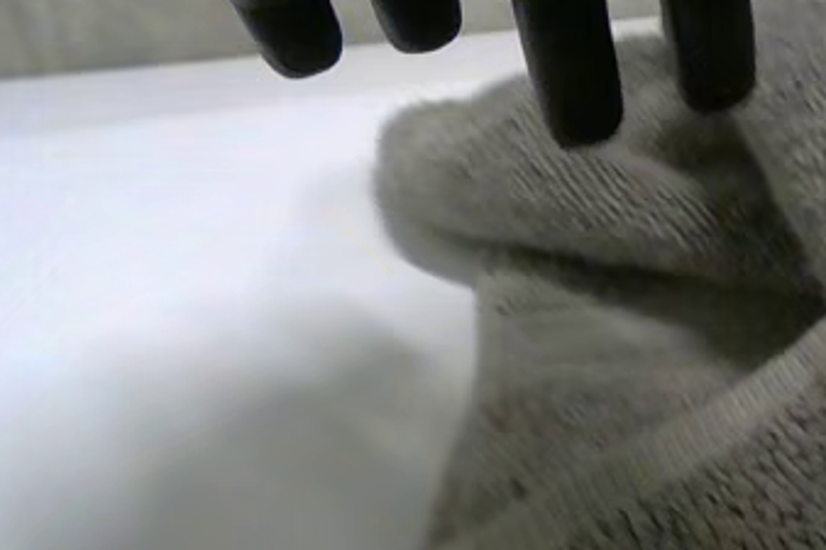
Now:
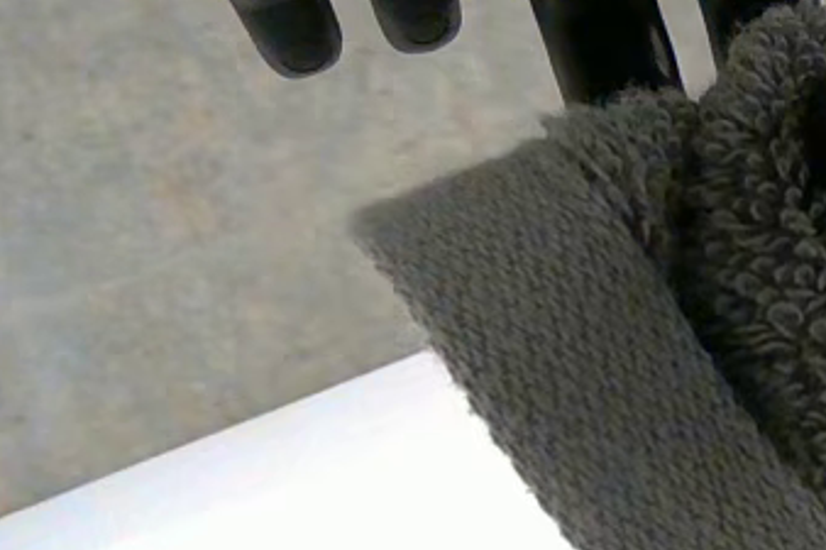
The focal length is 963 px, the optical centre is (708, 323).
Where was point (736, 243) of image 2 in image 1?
moved
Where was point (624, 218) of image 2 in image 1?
moved
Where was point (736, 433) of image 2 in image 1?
moved
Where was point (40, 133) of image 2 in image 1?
out of view
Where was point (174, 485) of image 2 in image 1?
out of view
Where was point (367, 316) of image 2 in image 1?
out of view
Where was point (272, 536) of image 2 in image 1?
out of view
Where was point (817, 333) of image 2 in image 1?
moved
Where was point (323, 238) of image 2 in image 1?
out of view
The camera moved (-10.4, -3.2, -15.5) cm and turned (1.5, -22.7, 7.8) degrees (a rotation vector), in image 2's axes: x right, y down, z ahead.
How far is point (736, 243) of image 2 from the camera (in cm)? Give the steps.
Same point in image 1: it moved, so can't triangulate
Depth by eye ~ 9.6 cm
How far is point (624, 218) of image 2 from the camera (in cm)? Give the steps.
Same point in image 1: it moved, so can't triangulate
Depth by eye ~ 9.6 cm
